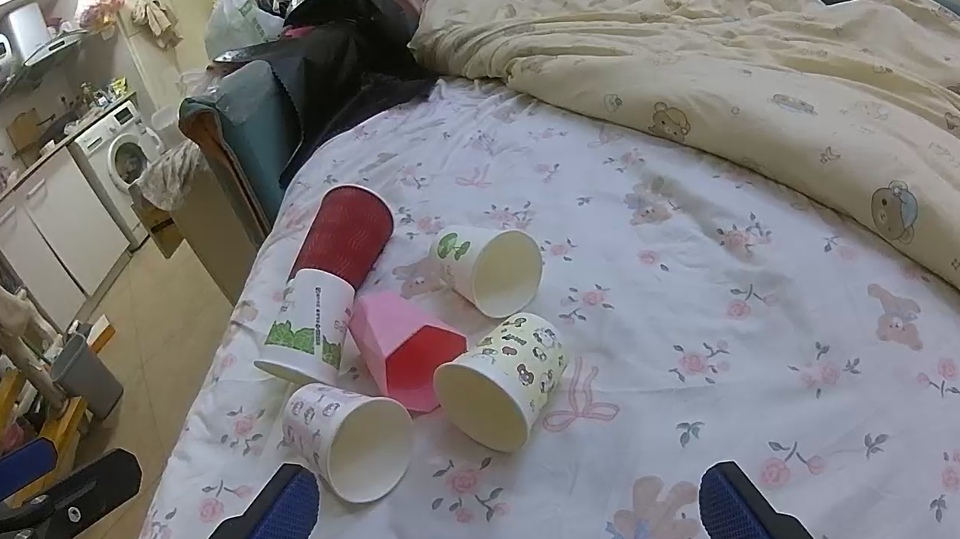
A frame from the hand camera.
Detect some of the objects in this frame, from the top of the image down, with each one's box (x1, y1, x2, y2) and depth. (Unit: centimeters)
- white plastic bag: [176, 69, 219, 97], 76.3 cm
- red paper cup: [291, 184, 394, 290], 42.8 cm
- white paper cup: [431, 225, 542, 318], 35.7 cm
- white paper cup: [254, 268, 355, 385], 31.4 cm
- pink paper cup: [350, 292, 466, 413], 29.4 cm
- white paper cup: [434, 313, 567, 452], 26.4 cm
- white paper cup: [279, 384, 412, 503], 28.3 cm

